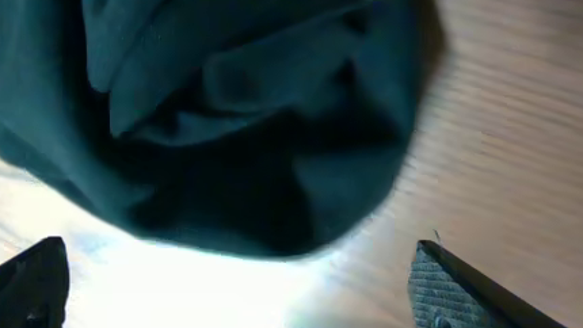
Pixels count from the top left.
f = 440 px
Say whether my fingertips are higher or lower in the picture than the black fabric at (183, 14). Lower.
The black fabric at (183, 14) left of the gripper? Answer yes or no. Yes.
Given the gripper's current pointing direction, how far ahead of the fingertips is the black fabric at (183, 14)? About 0.024 meters.
